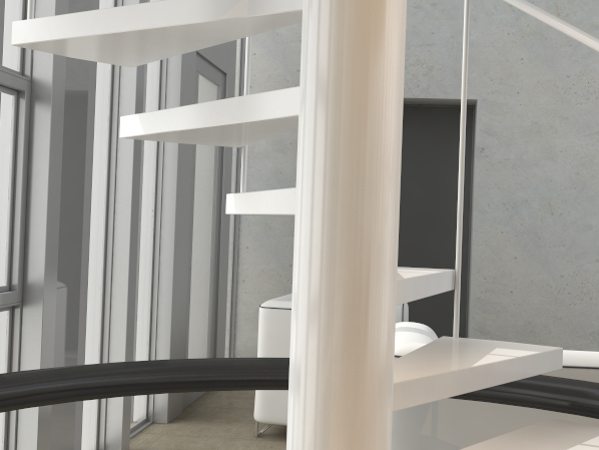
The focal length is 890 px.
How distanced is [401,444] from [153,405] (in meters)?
2.23

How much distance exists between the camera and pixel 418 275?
2.27 meters

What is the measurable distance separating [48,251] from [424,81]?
405 cm

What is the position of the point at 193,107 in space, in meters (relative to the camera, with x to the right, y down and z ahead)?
(-0.25, -0.28, 2.15)

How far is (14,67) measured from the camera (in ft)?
10.6

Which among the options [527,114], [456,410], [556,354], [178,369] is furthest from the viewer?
[527,114]

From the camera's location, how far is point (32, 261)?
329cm

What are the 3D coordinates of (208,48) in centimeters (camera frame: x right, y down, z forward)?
(-55, -108, 548)

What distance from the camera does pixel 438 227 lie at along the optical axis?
703 centimetres

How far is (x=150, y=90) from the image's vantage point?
15.6ft

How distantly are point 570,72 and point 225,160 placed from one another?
2673mm

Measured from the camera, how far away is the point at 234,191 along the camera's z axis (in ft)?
22.6

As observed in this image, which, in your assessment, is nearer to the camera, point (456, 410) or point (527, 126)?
point (456, 410)

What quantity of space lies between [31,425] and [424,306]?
424cm

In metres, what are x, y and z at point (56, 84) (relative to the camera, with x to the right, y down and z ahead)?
(-0.89, -0.52, 3.31)

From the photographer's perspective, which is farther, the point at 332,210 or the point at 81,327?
the point at 81,327

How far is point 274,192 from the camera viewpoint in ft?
6.92

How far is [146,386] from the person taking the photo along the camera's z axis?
2610 millimetres

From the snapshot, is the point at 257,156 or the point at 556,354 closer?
the point at 556,354

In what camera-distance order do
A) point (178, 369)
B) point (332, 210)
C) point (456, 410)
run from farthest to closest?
1. point (456, 410)
2. point (178, 369)
3. point (332, 210)

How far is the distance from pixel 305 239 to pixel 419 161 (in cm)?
552

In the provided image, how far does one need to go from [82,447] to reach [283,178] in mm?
3249

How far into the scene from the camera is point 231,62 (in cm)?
611
